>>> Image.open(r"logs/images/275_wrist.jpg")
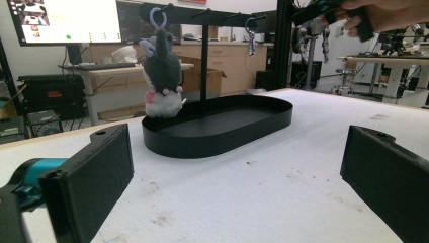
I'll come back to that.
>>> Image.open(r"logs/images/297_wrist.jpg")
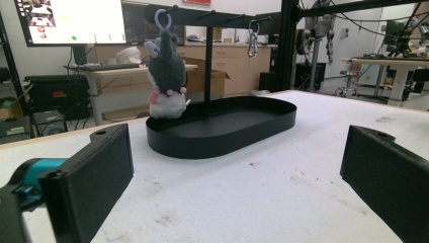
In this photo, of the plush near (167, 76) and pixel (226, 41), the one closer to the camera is the plush near (167, 76).
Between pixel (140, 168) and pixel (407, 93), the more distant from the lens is pixel (407, 93).
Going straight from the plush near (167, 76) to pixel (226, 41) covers 311.9 centimetres.
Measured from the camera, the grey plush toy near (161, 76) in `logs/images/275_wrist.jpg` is 31.2 centimetres away.
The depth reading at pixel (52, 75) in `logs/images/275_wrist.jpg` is 224.5 centimetres.
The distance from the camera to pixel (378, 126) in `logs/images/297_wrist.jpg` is 39.9 centimetres.
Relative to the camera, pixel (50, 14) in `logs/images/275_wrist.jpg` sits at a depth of 130.4 centimetres.
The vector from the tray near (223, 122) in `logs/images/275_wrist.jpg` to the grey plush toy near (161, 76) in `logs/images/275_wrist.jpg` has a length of 15.0 centimetres.
